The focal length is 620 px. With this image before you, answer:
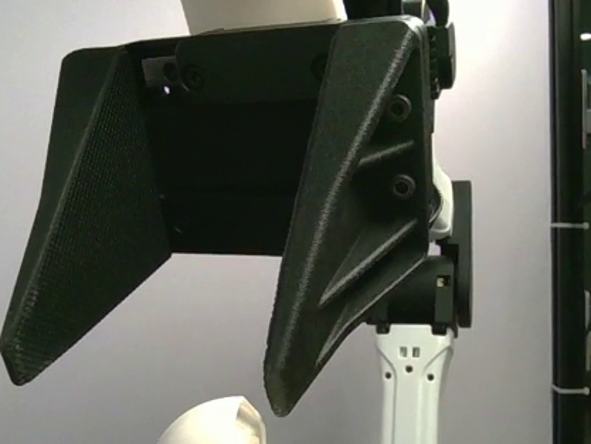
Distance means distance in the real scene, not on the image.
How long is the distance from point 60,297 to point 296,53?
0.09 metres

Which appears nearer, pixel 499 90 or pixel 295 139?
pixel 295 139

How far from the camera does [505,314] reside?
0.77 meters

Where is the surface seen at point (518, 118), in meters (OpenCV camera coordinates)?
(0.282, -0.131, 0.775)

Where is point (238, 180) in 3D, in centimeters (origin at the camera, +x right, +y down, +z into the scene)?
(-1.7, -1.2, 19.2)

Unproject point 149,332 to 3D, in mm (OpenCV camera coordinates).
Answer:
(-184, 140, 782)

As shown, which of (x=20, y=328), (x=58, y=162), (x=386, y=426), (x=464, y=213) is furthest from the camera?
(x=464, y=213)

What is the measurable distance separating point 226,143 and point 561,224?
2.170ft

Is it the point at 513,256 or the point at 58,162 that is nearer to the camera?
the point at 58,162

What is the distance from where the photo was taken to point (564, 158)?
0.75m

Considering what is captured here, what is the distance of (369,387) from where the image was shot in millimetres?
775

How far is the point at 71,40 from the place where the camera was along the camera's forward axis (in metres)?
0.79

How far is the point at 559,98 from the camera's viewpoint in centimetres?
75.5

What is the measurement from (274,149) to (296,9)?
42mm

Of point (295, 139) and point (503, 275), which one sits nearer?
point (295, 139)

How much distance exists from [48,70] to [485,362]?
0.66 meters

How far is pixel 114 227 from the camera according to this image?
0.18 metres

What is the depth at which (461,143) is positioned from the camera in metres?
0.78

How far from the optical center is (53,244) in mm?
153

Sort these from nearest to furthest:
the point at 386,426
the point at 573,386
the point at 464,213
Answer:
1. the point at 386,426
2. the point at 464,213
3. the point at 573,386

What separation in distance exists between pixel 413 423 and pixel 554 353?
378 mm

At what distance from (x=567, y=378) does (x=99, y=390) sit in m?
0.59

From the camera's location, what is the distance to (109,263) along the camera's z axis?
0.569 ft
